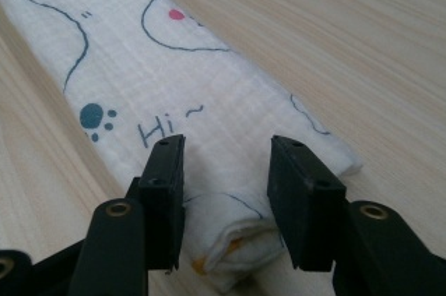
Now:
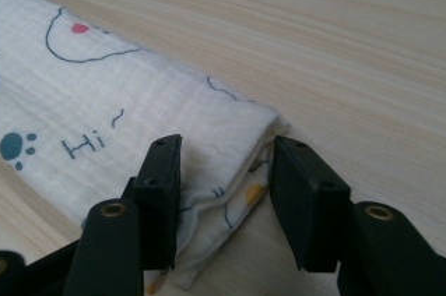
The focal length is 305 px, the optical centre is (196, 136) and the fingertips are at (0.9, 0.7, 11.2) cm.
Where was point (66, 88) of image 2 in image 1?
[150, 67]
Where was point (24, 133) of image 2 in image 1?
[106, 107]
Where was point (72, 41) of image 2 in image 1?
[166, 25]
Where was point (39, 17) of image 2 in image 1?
out of view
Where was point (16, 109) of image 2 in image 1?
[102, 81]
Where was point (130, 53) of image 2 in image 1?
[220, 52]
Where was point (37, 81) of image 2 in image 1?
[124, 53]
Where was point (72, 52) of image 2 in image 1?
[164, 36]
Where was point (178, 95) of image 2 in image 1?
[260, 107]
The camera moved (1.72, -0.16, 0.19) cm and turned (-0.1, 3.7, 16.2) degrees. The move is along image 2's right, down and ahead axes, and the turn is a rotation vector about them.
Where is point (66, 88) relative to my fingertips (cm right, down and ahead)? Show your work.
In image 1: (150, 67)
Lens distortion: small
Without the rotation = (150, 67) rotated by (0.1, -3.7, -16.2) degrees = (112, 84)
Disparity in x = 112 − 66 = 46 px
Pixels from centre = 112 − 196 = -84 px
Depth = (focal length × move right − pixels from centre × move ahead) / disparity = (305 × 1.72 − (-84) × 0.19) / 46 = (524.6 − (-15.96)) / 46 = 540.56 / 46 = 11.8 cm
Right of the camera = (x − centre x) × depth / focal length = (66 − 196) × 11.8 / 305 = -5.0 cm
Down from the camera = (y − centre y) × depth / focal length = (88 − 136) × 11.8 / 305 = -1.9 cm
From the fingertips = (right, down, depth) − fingertips = (-5.0, -1.9, 11.8) − (0.9, 0.7, 11.2) = (-5.9, -2.6, 0.6) cm
Between the fingers? no
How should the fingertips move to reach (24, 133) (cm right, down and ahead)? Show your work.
In image 1: (106, 107)
Lens distortion: small
Without the rotation = (106, 107) rotated by (0.1, -3.7, -16.2) degrees = (80, 135)
Disparity in x = 80 − 24 = 56 px
Pixels from centre = 80 − 196 = -116 px
Depth = (focal length × move right − pixels from centre × move ahead) / disparity = (305 × 1.72 − (-116) × 0.19) / 56 = (524.6 − (-22.04)) / 56 = 546.64 / 56 = 9.8 cm
Right of the camera = (x − centre x) × depth / focal length = (24 − 196) × 9.8 / 305 = -5.5 cm
Down from the camera = (y − centre y) × depth / focal length = (133 − 136) × 9.8 / 305 = -0.1 cm
From the fingertips = (right, down, depth) − fingertips = (-5.5, -0.1, 9.8) − (0.9, 0.7, 11.2) = (-6.4, -0.8, -1.4) cm
Between the fingers? no
